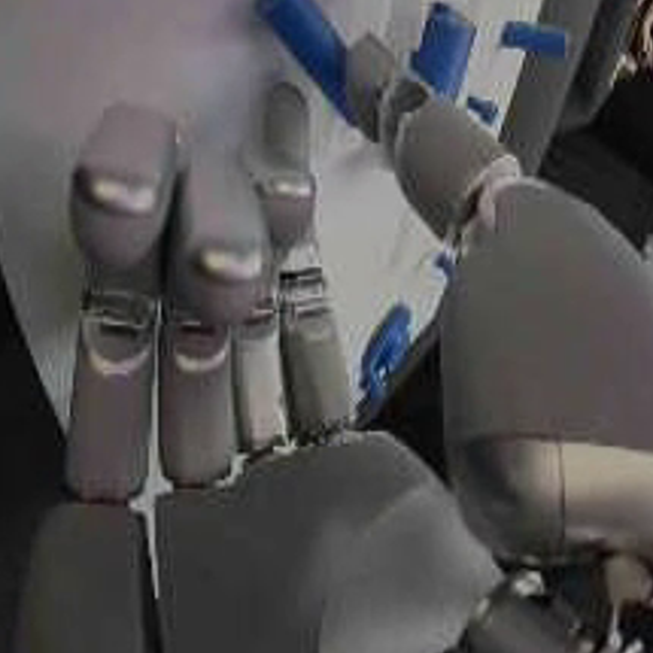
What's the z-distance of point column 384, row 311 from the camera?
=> 33.3 cm.
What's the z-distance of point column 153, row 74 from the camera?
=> 9.3 cm.
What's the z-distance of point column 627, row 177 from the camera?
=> 234.6 cm.
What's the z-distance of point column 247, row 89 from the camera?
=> 11.8 cm.
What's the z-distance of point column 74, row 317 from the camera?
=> 11.6 cm.
